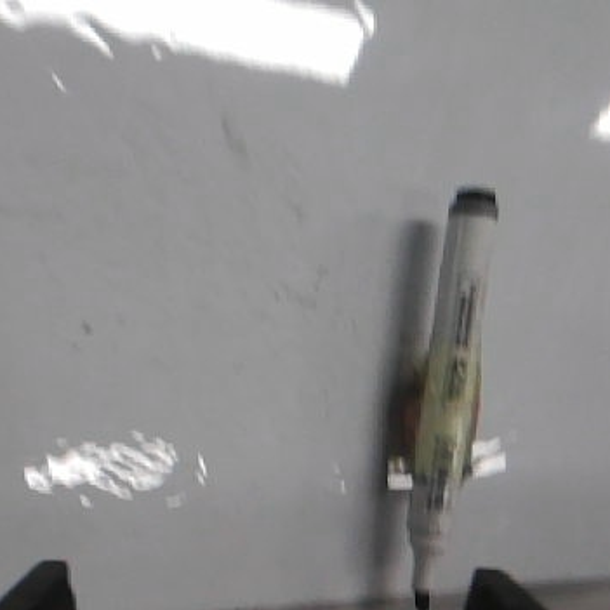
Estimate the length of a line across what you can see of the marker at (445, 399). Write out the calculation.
Real size ≈ 1.6 cm
Opposite edges: (423, 396), (477, 404)
Apparent size = √((477 - 423)² + (404 - 396)²) = 55 px
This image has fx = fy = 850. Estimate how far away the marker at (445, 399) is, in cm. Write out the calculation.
Depth = focal length × real size / apparent size = 850 × 1.6 / 55 = 24.7 cm
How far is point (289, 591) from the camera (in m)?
0.26
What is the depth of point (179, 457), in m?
0.24
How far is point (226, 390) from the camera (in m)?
0.25
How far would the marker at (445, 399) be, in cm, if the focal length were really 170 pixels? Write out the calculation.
Depth = focal length × real size / apparent size = 170 × 1.6 / 55 = 4.9 cm
